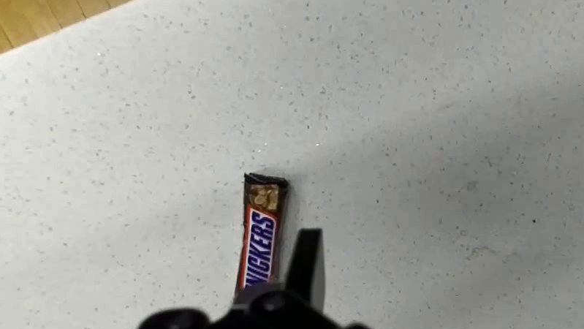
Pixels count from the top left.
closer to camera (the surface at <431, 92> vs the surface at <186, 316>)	surface at <186, 316>
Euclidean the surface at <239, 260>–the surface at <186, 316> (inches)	13.8
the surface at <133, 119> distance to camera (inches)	17.0
